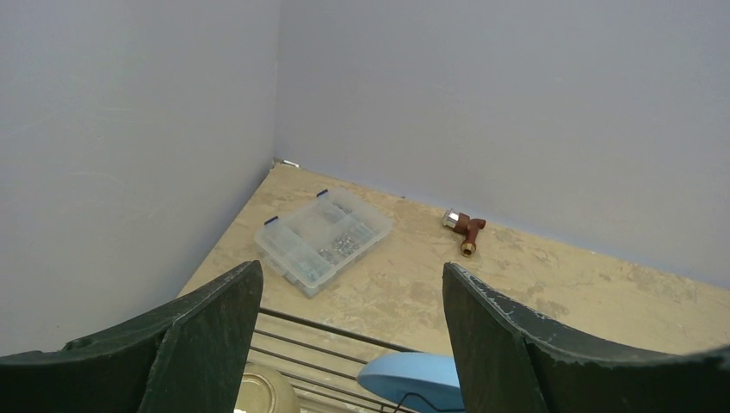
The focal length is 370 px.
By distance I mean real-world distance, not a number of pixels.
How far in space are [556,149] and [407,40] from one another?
333mm

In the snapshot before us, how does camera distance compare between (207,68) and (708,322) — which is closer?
(207,68)

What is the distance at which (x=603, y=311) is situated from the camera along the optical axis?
650mm

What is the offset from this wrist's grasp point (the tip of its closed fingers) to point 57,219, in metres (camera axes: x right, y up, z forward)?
(-0.273, 0.014, 0.181)

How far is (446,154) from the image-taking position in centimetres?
72.8

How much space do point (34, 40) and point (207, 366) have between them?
0.317 m

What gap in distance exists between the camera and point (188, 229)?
1.795ft

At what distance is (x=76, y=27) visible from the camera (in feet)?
0.985

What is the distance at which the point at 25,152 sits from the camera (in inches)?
11.30

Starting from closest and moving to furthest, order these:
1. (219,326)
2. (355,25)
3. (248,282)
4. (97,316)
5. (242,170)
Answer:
(219,326) → (248,282) → (97,316) → (355,25) → (242,170)

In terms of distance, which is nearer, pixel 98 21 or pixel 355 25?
pixel 98 21

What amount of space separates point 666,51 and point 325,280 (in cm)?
62.0

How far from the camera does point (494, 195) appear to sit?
2.486 feet

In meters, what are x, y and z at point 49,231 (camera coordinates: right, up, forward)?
(-0.284, -0.021, 0.325)

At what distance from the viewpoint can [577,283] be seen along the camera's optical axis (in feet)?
2.275

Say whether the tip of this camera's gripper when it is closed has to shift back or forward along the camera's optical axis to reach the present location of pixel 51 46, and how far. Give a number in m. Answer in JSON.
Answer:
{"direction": "forward", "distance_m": 0.137}

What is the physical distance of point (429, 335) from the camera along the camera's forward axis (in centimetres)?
54.9

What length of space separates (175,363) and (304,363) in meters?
0.409

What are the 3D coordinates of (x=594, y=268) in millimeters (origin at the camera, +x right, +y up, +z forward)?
(448, -119, 734)

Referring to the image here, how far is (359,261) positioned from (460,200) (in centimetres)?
27.8

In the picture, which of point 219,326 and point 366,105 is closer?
point 219,326

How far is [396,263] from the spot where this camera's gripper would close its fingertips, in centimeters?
50.4

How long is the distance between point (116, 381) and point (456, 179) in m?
0.732

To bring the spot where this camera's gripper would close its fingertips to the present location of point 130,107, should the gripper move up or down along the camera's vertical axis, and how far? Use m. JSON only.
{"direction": "up", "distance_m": 0.127}

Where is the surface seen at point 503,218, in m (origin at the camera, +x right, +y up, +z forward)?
(0.282, -0.021, 0.783)

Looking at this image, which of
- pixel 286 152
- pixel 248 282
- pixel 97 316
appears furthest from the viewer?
pixel 286 152

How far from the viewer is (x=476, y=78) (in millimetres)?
636
